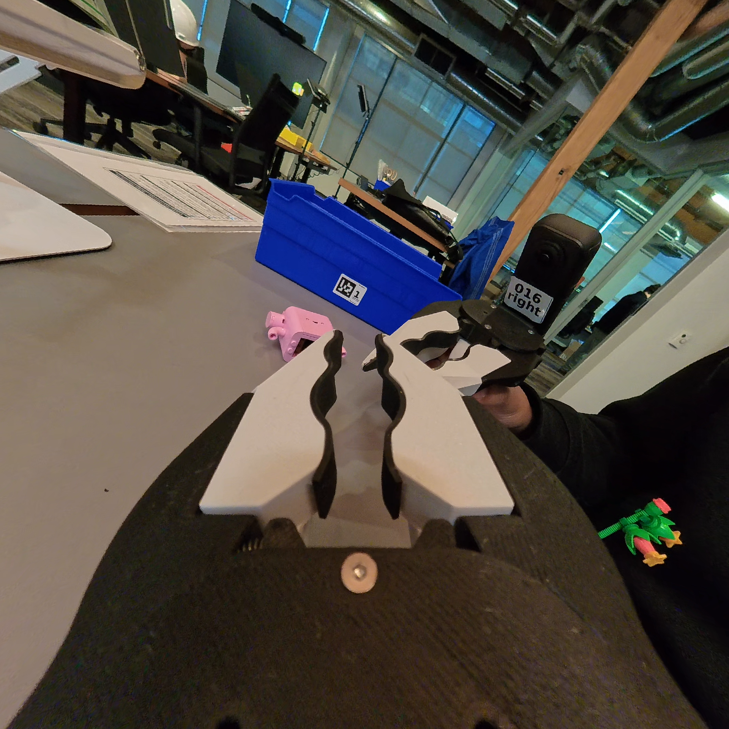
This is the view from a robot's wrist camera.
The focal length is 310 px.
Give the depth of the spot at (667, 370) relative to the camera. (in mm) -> 2569mm
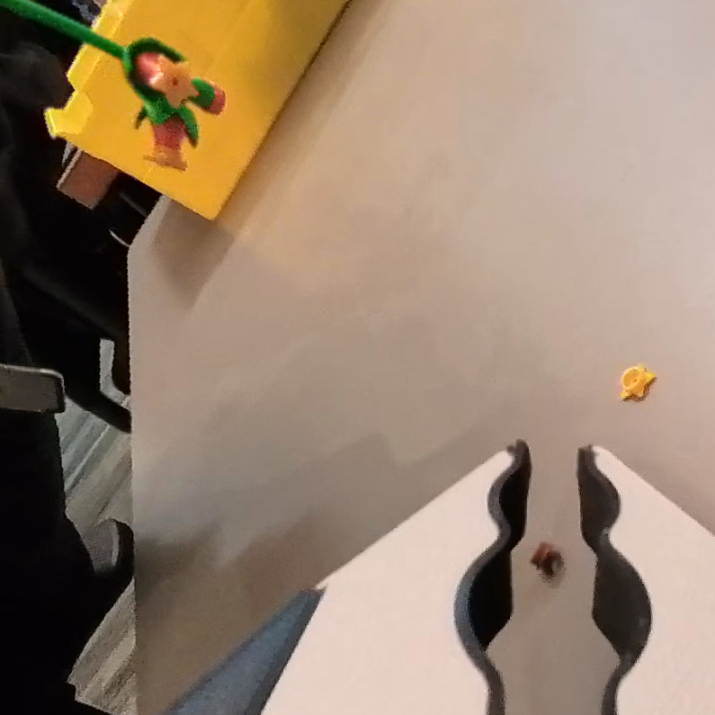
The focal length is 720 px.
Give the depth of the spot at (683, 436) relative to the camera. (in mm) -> 161mm
